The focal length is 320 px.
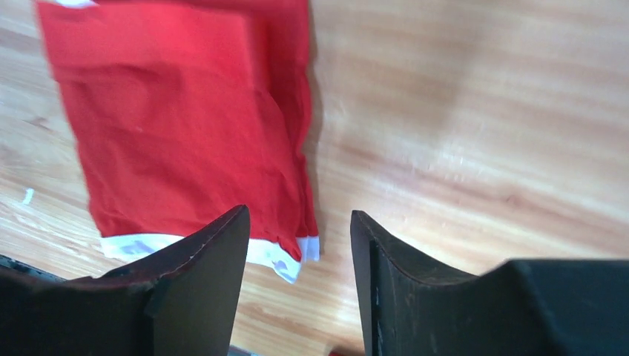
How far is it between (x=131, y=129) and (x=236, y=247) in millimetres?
147

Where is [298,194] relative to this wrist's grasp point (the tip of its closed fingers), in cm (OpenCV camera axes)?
(-0.3, -0.6, 6.5)

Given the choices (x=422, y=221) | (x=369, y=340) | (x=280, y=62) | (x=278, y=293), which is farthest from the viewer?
(x=278, y=293)

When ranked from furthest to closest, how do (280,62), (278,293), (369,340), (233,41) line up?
(278,293) → (280,62) → (233,41) → (369,340)

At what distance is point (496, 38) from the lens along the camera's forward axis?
0.523 feet

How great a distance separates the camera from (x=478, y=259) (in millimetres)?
220

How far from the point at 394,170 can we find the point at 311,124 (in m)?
0.061

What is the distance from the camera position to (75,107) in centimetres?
22.2

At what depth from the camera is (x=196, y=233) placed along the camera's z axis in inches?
4.22

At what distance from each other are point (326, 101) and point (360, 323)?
19.7cm

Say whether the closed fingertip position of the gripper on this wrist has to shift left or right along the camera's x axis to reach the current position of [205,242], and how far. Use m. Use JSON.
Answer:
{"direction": "left", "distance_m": 0.027}

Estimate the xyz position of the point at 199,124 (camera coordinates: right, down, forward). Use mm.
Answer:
(-74, -34, 210)

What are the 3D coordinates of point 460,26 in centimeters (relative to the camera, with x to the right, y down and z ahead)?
(7.6, -7.6, 16.1)

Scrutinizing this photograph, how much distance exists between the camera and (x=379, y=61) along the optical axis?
0.178 metres

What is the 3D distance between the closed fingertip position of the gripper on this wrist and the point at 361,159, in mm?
76

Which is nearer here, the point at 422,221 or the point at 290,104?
the point at 290,104

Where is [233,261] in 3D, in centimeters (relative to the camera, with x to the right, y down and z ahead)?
(-3.0, 3.2, 12.1)

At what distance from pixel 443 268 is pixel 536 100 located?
140 millimetres

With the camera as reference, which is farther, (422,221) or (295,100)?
(422,221)

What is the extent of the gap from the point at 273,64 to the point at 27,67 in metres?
0.205

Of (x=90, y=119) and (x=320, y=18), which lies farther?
(x=90, y=119)

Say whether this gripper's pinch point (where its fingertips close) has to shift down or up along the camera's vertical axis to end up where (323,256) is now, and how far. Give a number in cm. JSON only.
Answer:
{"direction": "down", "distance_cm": 4.6}

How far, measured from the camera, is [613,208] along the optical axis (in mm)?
182

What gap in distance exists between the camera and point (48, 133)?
10.53 inches

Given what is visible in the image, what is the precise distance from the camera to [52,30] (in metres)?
0.190

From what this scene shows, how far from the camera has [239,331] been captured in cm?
32.7

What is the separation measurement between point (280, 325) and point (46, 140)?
267 mm
